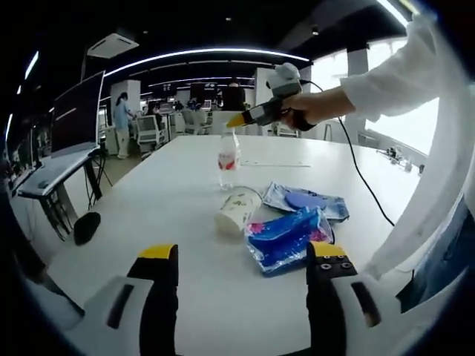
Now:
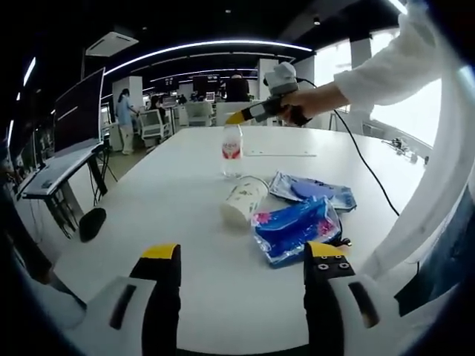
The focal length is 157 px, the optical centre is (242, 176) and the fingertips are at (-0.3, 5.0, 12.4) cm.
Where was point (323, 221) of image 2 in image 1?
[316, 231]
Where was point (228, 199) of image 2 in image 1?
[223, 208]
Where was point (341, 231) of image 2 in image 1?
[333, 240]
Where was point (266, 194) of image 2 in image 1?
[259, 205]
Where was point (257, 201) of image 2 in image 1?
[250, 211]
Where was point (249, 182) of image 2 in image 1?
[243, 192]
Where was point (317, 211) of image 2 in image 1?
[309, 222]
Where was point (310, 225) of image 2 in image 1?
[303, 236]
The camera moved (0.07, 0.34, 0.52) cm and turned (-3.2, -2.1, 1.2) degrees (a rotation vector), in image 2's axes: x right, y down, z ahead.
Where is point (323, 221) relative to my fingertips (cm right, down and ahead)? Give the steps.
Match in image 1: (316, 231)
Lens distortion: too large to triangulate
Depth ≈ 23.3 cm
Right of the camera ≈ 13.9 cm
Down from the camera ≈ 7.6 cm
Offset = (right, down, depth) - fingertips = (13.9, 7.6, 23.3) - (-0.3, 5.0, 12.4) = (14.2, 2.6, 10.9) cm
Would the fingertips close on that exact spot? no
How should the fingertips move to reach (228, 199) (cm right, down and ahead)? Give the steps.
Match in image 1: (223, 208)
Lens distortion: small
Corrected for the turn = (223, 208) rotated by (3.2, 2.1, -1.2) degrees = (230, 199)
Shift in x = 230 - 228 = 2 px, too small to triangulate
Depth ≈ 26.8 cm
Right of the camera = (x - centre x) * depth / focal length = (228 - 242) * 26.8 / 157 = -2.4 cm
Down from the camera = (y - centre y) * depth / focal length = (199 - 176) * 26.8 / 157 = 3.9 cm
Offset = (right, down, depth) - fingertips = (-2.4, 3.9, 26.8) - (-0.3, 5.0, 12.4) = (-2.1, -1.1, 14.4) cm
Would the fingertips close on that exact spot? no
